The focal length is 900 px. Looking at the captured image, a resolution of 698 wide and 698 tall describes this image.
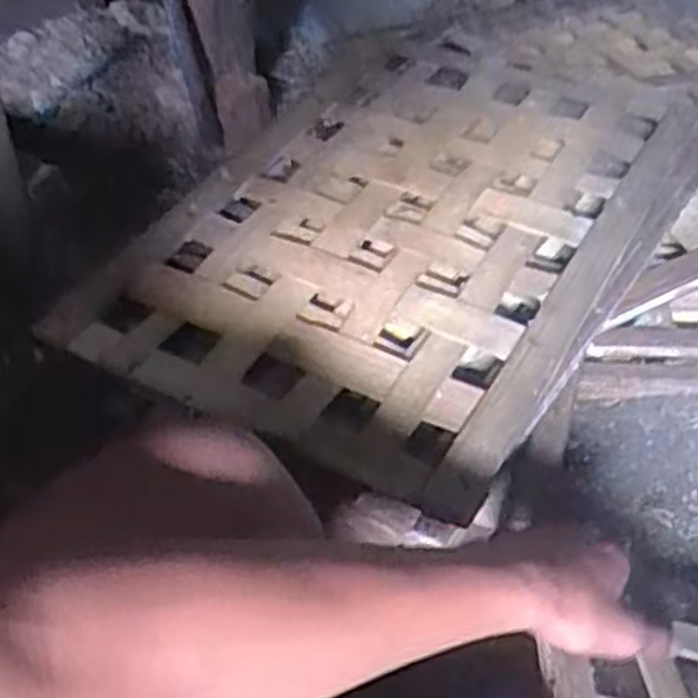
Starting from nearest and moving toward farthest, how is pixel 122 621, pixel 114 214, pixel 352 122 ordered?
1. pixel 122 621
2. pixel 352 122
3. pixel 114 214

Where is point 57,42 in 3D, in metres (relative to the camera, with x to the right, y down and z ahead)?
(-0.356, -0.375, 1.127)

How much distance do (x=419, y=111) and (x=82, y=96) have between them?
41.9cm

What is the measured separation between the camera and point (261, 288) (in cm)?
70.1

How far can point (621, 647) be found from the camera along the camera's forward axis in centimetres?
47.1

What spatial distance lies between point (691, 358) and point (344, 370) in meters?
0.345

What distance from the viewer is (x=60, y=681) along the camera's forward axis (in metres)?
0.279

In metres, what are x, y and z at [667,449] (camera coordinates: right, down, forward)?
(0.269, 0.084, 0.753)

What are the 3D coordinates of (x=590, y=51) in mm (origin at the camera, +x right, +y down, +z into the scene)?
(321, -394, 1211)

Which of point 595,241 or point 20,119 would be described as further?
point 20,119

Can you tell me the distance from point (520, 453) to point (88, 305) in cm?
34.1

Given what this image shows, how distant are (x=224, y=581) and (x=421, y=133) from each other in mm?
590

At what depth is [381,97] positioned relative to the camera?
90.3cm

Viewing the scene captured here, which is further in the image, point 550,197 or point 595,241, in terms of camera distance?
point 550,197

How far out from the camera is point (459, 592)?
0.397m

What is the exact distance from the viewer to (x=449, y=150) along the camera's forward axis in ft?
2.691

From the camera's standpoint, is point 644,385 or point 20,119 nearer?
point 644,385

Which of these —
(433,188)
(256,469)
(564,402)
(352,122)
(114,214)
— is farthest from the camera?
(114,214)

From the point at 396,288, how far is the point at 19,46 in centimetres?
67.0

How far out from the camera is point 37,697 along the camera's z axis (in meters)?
0.272

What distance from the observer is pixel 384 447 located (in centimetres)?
58.2

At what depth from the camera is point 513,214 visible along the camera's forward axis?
2.509 feet

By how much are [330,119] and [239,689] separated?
2.111 ft
